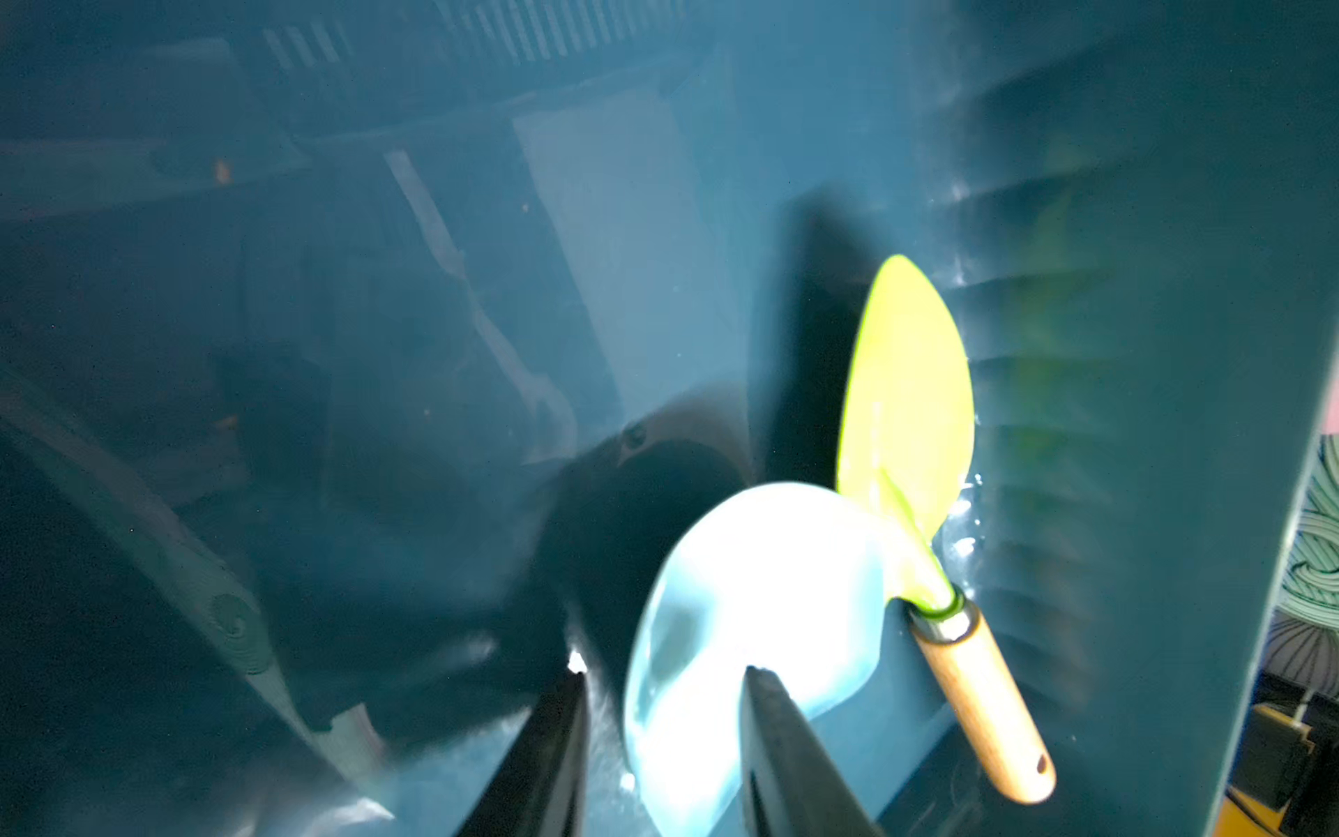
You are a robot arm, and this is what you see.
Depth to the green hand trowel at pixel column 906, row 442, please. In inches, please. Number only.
4.6
